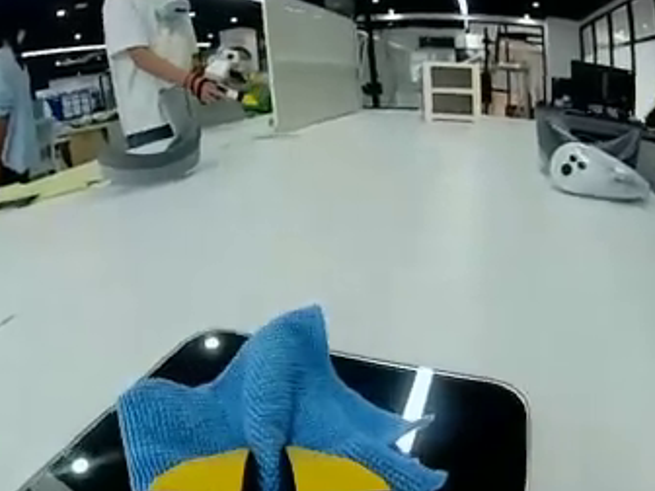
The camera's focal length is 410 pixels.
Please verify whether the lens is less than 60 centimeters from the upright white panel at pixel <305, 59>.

nope

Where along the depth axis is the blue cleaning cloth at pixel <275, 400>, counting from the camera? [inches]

It's roughly 5.0 inches from the lens.

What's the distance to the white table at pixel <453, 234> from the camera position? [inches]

Its depth is about 12.8 inches.

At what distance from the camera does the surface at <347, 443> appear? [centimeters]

Depth: 12.0 centimeters.

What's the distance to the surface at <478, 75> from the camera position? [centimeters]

115.0 centimeters or so.

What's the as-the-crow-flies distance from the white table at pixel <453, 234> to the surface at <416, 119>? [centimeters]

They're about 99.4 centimeters apart.

